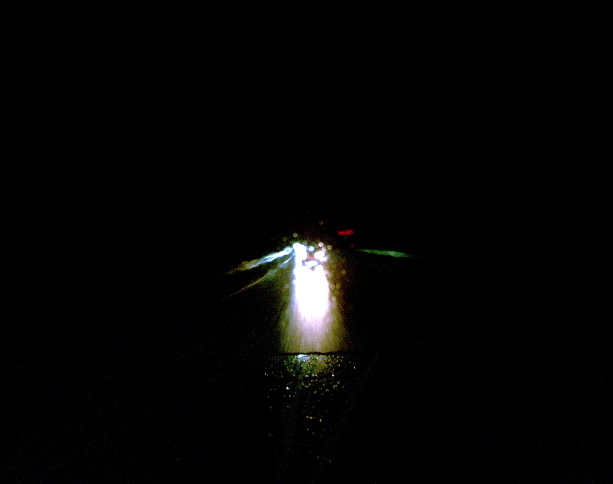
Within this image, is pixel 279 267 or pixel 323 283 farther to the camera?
pixel 279 267

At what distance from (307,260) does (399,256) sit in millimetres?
6832

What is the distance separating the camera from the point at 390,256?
17.1m

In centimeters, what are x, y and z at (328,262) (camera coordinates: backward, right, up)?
(-1812, 173, -154)

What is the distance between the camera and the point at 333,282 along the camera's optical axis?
9.30 metres

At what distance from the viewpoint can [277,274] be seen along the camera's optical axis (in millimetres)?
12002

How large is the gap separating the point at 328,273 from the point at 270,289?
4611mm

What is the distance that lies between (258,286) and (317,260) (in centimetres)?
926

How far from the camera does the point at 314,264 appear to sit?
17.7 m

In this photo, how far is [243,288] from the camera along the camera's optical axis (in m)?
8.36

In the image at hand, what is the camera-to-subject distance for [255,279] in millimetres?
10658

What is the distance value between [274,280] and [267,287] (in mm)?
1354

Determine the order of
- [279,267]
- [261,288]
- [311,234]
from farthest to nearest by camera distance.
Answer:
[311,234], [279,267], [261,288]

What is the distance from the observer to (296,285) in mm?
8731

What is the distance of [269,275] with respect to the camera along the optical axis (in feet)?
37.8

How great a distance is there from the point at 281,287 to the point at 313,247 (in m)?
9.48

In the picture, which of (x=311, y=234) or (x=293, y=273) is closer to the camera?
(x=293, y=273)

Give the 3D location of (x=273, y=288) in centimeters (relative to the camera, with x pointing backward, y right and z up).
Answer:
(-828, -131, -171)

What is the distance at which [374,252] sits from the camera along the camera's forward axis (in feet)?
70.1

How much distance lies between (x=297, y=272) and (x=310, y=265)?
4147 mm

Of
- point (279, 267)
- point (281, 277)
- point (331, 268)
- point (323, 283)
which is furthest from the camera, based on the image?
point (279, 267)

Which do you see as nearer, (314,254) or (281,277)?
(281,277)

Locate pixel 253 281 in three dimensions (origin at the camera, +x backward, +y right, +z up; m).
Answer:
(-9.90, -2.49, -1.72)
